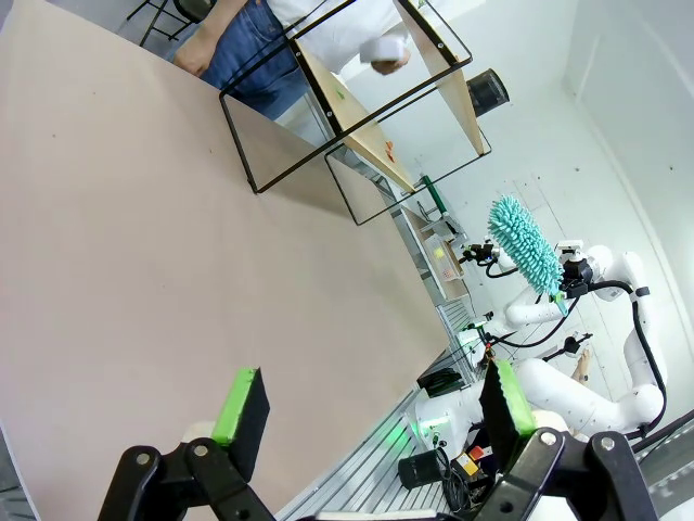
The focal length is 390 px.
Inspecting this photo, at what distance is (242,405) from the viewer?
0.372ft

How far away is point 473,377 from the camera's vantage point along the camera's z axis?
206.9 cm

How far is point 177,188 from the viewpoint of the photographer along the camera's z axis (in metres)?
0.408

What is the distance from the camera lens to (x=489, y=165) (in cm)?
370.7

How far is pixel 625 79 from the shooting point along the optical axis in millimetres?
2174

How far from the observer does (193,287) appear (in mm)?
365

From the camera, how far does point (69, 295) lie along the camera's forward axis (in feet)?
0.780

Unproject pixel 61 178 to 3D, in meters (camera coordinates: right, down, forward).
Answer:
(-0.243, -0.075, 0.266)

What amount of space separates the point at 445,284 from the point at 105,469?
6.973 feet

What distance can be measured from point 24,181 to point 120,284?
0.121 m

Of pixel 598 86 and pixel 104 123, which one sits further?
pixel 598 86

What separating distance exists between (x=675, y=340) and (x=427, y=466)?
140.62 inches

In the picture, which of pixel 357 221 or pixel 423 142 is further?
pixel 423 142

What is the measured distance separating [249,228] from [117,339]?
10.69 inches

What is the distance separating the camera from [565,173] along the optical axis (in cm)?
335.7

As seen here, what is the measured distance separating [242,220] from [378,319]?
36.9 centimetres

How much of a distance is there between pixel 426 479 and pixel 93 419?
78.7 centimetres

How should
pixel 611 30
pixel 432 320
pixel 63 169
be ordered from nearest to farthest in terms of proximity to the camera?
pixel 63 169 → pixel 432 320 → pixel 611 30

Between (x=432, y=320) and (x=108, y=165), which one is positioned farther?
(x=432, y=320)

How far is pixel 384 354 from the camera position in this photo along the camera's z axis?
2.301ft

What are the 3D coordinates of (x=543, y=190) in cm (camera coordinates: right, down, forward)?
(192.4, -74.2, 346.8)

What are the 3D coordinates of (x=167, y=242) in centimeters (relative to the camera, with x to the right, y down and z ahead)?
(-17.7, -2.3, 35.9)

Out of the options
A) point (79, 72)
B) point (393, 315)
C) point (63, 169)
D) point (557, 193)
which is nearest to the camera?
point (63, 169)
